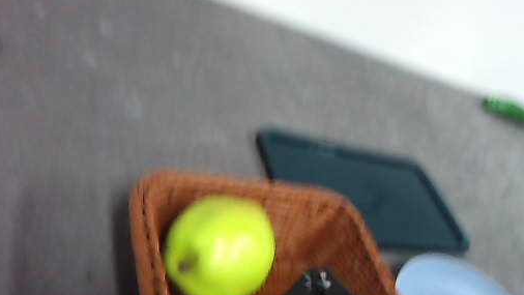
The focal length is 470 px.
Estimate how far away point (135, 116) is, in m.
0.45
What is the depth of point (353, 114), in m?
0.70
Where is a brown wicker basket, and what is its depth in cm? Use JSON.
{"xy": [320, 229], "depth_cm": 42.0}
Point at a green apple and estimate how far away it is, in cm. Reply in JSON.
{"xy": [221, 240], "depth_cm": 29.2}
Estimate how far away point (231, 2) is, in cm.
75.2
